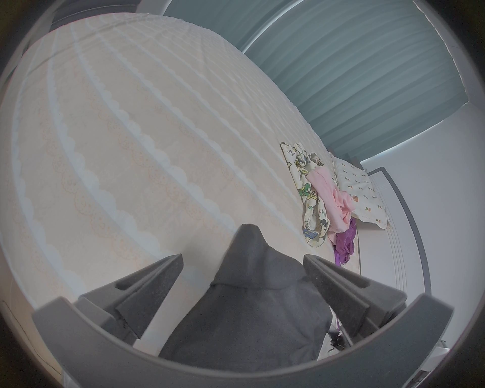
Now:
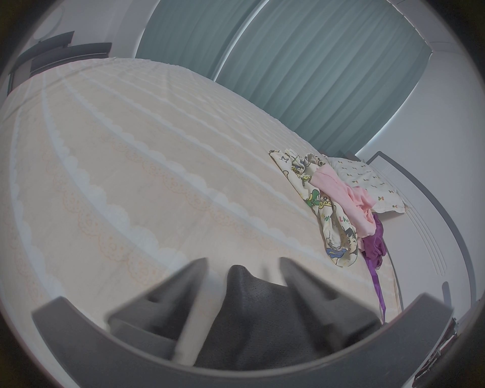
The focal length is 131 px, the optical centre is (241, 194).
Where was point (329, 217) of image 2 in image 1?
[312, 207]
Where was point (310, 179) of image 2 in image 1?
[307, 174]
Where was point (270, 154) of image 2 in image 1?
[281, 145]
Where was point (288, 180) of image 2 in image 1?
[289, 170]
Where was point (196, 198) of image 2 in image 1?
[226, 170]
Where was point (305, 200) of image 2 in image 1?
[297, 189]
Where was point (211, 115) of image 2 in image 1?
[240, 99]
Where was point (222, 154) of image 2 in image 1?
[245, 140]
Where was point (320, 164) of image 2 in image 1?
[319, 164]
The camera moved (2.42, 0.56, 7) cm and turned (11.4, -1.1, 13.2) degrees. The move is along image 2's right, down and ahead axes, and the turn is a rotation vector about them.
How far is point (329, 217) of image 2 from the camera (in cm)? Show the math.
Match in image 1: (312, 207)
Lens distortion: too large to triangulate
Estimated depth: about 21.2 cm
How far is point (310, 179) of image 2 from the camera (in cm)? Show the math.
Match in image 1: (307, 174)
Lens distortion: too large to triangulate
Estimated depth: about 27.4 cm
